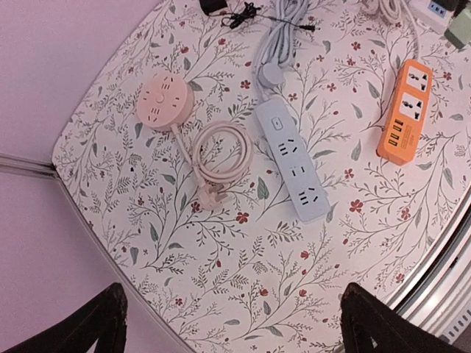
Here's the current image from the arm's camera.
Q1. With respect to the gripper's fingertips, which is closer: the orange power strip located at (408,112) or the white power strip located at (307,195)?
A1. the white power strip

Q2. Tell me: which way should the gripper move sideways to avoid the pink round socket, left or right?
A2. right

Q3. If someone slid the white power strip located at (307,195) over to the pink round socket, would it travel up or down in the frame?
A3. up

